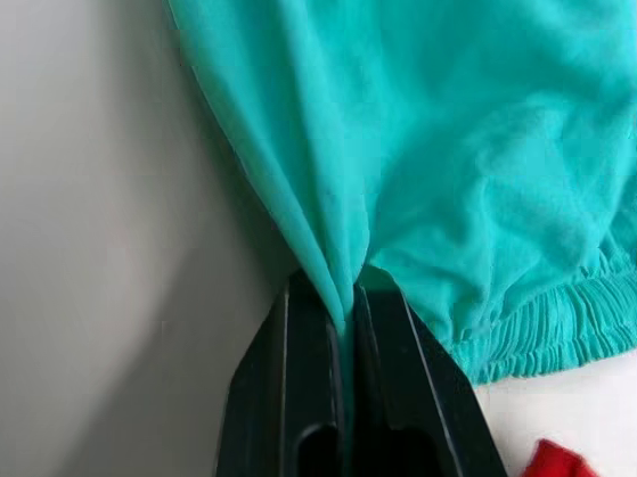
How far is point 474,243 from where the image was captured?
10.2 centimetres

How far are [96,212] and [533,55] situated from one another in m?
0.124

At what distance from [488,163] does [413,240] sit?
32 millimetres

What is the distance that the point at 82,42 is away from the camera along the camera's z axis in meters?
0.086

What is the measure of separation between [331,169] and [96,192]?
1.71 inches

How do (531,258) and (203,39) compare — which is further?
(531,258)

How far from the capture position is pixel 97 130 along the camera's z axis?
8.3 cm

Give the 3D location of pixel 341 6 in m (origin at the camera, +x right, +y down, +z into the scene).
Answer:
(0.005, -0.056, 0.105)

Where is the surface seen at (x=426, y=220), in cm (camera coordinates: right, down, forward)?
(2.4, -0.4, 10.1)

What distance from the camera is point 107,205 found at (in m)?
0.081

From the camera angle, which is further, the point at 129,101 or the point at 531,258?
the point at 531,258

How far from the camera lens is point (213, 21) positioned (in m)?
0.081

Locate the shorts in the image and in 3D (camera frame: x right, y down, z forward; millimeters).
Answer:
(433, 128), at (30, -29, 117)

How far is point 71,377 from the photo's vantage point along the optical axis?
0.238 ft

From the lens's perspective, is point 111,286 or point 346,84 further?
point 346,84

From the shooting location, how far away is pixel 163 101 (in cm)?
9.1

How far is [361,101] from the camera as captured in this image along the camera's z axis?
0.359ft
